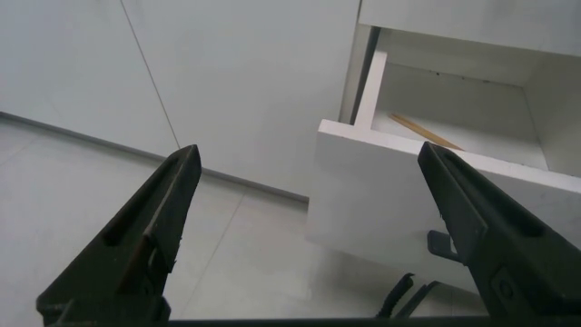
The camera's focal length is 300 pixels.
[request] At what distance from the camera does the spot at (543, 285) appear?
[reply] 66mm
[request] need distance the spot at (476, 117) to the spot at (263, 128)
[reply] 388mm
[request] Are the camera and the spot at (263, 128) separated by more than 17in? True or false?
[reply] true
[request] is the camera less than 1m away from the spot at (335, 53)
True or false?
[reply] true
